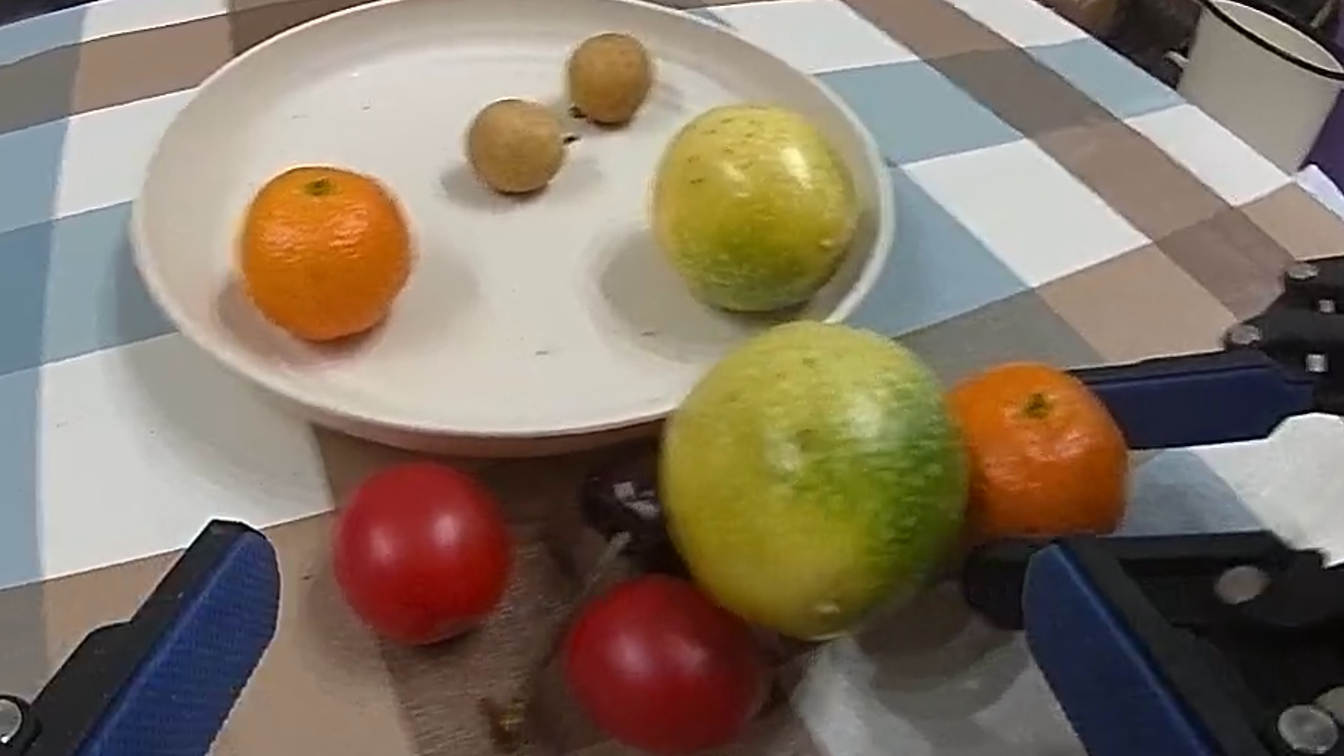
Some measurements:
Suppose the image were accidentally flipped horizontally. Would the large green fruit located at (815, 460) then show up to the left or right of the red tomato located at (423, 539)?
left
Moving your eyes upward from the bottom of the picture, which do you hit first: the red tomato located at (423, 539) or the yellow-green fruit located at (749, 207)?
the red tomato
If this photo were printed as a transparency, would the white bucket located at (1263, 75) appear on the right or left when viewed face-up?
right
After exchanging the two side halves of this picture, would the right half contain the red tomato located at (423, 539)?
yes
